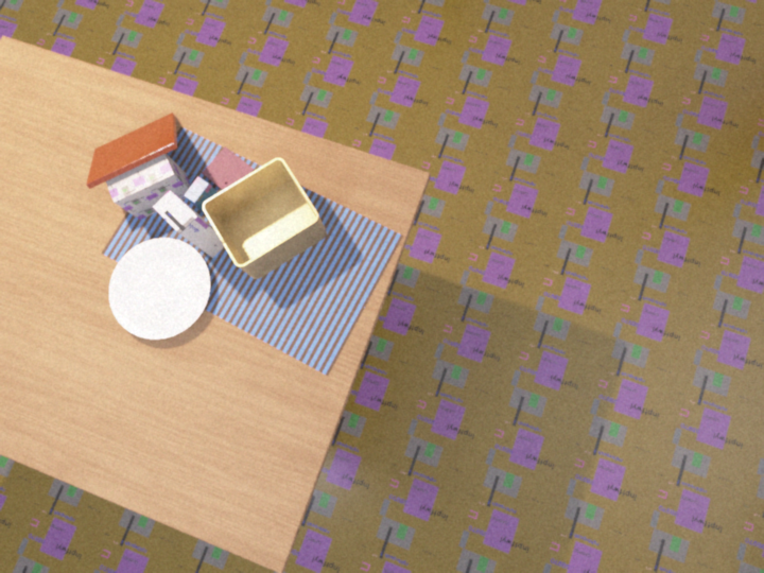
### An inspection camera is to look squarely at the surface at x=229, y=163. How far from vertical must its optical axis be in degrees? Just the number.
0

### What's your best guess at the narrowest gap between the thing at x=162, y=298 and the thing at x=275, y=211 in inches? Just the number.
2.3

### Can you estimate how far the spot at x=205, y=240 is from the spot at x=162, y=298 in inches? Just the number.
6.2

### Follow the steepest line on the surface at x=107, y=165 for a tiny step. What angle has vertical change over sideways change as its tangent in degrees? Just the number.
40

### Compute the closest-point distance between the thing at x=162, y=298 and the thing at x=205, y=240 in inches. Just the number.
0.4

